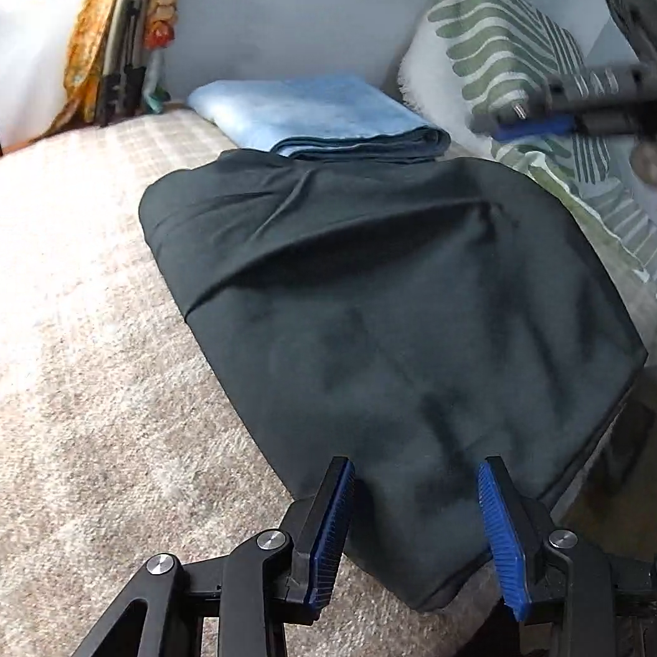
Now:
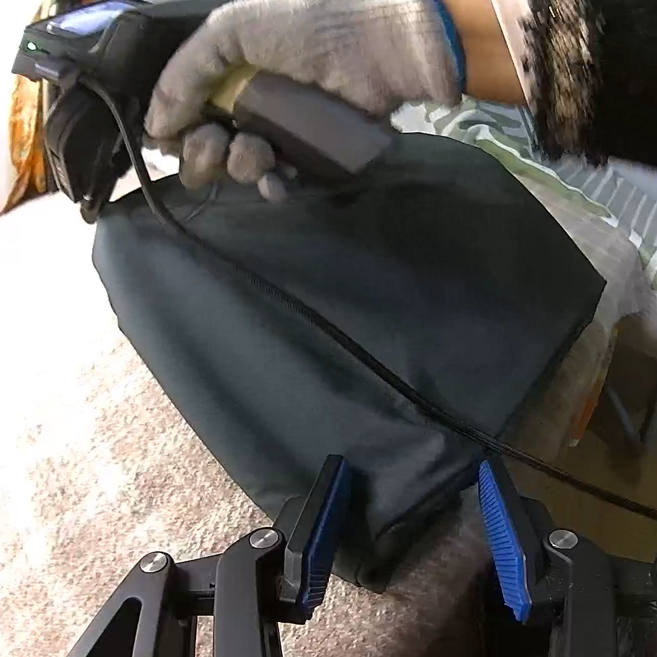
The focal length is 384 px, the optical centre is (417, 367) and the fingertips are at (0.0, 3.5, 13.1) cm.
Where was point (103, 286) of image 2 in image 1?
[146, 240]
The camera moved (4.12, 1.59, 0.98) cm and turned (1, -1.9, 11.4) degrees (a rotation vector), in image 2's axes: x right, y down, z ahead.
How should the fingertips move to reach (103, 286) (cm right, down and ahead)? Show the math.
In image 1: (146, 240)
Lens distortion: too large to triangulate
Depth by eye ≈ 17.0 cm
Right of the camera ≈ -19.0 cm
Down from the camera ≈ -4.9 cm
From the fingertips = (right, down, depth) - fingertips = (-19.0, -4.9, 17.0) - (0.0, 3.5, 13.1) = (-19.0, -8.4, 3.9) cm
Between the fingers? no
